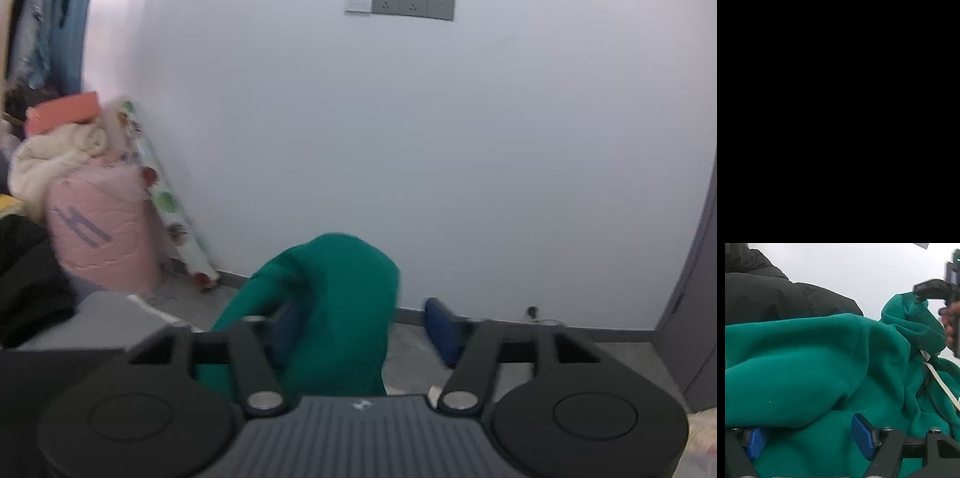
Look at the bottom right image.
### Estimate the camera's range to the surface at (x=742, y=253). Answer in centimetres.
The distance from the camera to the surface at (x=742, y=253) is 44.3 centimetres.

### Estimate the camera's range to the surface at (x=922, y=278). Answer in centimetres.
The distance from the camera to the surface at (x=922, y=278) is 138.3 centimetres.

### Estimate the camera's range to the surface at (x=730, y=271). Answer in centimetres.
The distance from the camera to the surface at (x=730, y=271) is 41.8 centimetres.

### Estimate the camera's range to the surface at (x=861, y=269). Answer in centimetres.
The distance from the camera to the surface at (x=861, y=269) is 143.5 centimetres.

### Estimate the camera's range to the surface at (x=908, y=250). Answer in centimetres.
The distance from the camera to the surface at (x=908, y=250) is 133.8 centimetres.

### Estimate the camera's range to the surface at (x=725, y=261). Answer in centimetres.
The distance from the camera to the surface at (x=725, y=261) is 38.4 centimetres.

